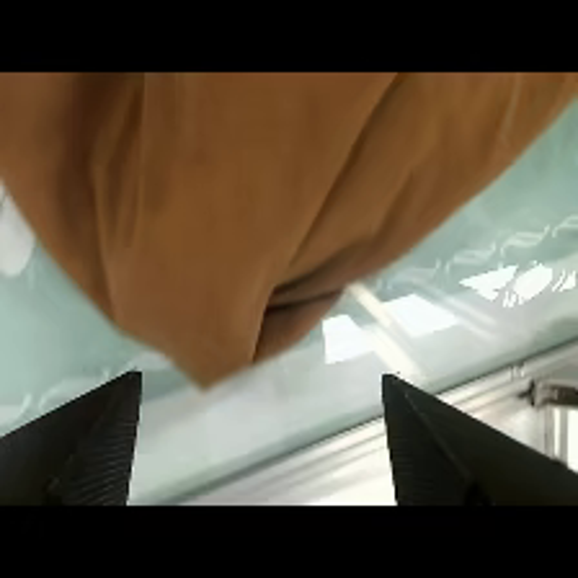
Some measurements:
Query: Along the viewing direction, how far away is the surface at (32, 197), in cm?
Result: Roughly 23.9 cm from the viewpoint.
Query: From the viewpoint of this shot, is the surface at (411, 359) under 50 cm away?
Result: yes
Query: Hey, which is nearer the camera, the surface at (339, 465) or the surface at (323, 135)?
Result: That would be the surface at (323, 135).
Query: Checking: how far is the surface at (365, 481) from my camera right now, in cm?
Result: The surface at (365, 481) sits about 35.3 cm away.
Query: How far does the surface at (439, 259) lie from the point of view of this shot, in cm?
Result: Approximately 32.2 cm.
